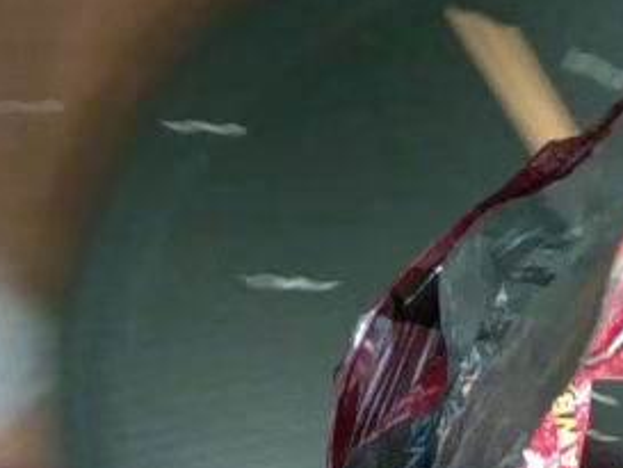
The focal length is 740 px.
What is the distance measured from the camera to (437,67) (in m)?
0.248

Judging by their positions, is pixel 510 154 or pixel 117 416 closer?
pixel 510 154

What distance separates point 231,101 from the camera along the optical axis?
261 millimetres

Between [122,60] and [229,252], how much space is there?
7.6cm

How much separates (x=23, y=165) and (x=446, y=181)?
15.1cm

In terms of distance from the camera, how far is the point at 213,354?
11.07 inches

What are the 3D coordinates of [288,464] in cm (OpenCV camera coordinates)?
(-0.8, 8.8, 28.5)

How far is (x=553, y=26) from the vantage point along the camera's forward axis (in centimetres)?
23.9

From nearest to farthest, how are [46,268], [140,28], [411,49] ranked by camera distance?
[411,49], [140,28], [46,268]

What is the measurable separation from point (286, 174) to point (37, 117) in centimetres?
9.1

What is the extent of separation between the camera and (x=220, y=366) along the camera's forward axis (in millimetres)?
282

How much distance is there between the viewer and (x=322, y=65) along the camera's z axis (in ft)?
0.836

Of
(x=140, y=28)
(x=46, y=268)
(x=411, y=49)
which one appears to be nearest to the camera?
(x=411, y=49)

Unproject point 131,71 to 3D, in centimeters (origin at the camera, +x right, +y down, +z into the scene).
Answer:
(-6.1, -5.6, 27.2)

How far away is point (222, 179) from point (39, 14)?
0.274ft

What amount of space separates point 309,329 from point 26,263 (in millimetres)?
107

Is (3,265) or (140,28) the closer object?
(140,28)

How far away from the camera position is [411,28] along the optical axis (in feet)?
0.811

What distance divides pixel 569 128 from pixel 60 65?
0.178m

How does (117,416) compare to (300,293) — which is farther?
(117,416)

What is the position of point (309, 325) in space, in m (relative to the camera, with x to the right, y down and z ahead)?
(0.000, 0.033, 0.273)

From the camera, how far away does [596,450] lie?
0.867 ft

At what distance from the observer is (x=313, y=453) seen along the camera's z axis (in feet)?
0.927
